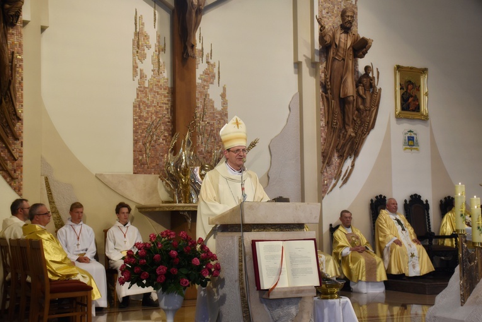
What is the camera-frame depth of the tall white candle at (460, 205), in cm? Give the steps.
Edges: (459, 183), (460, 233)
Real span across the view ≈ 33.0 cm
Span in pixels = sqrt((460 - 459)^2 + (233 - 183)^2) = 50 px
Focal length ≈ 620 px
Depth = focal length * real span / span in pixels = 620 * 33.0 / 50 = 409.2 cm
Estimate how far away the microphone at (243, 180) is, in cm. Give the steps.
Edges: (243, 163), (245, 201)
Real span across the view ≈ 30.0 cm
Span in pixels = sqrt((245 - 243)^2 + (201 - 163)^2) = 38 px
Depth = focal length * real span / span in pixels = 620 * 30.0 / 38 = 489.5 cm
